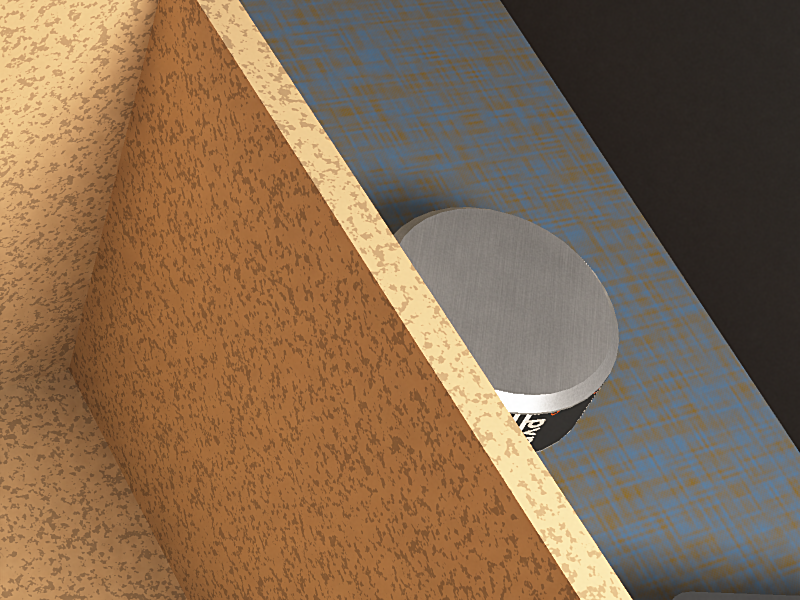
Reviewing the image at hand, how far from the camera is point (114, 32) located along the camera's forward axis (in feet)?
1.25

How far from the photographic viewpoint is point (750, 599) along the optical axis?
474 millimetres

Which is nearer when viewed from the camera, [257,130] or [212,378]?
[257,130]

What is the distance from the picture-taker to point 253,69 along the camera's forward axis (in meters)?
0.36

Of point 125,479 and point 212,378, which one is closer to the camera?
point 212,378

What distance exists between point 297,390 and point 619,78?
394 millimetres

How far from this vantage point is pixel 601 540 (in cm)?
51.9

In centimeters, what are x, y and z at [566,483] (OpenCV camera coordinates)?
(5.5, 6.1, 52.9)

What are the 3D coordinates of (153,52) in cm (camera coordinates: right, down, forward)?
(-6.0, -6.0, 39.0)

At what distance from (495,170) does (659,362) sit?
99 mm

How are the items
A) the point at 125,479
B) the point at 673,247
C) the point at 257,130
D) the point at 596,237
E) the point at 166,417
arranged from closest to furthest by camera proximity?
the point at 257,130, the point at 166,417, the point at 125,479, the point at 596,237, the point at 673,247

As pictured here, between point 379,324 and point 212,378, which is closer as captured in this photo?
point 379,324

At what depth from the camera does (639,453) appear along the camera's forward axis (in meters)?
0.55

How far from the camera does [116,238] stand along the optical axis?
1.436ft

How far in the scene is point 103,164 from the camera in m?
0.42

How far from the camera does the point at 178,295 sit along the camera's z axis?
41.2cm

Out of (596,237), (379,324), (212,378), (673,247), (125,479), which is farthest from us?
(673,247)

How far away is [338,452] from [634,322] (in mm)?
247

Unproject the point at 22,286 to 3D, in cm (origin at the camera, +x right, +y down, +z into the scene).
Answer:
(-10.5, -0.4, 44.6)

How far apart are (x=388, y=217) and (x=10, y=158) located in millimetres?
203

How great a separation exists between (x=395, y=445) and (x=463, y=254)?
19.9cm

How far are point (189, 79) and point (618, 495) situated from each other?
23.0cm

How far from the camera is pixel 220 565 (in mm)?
432
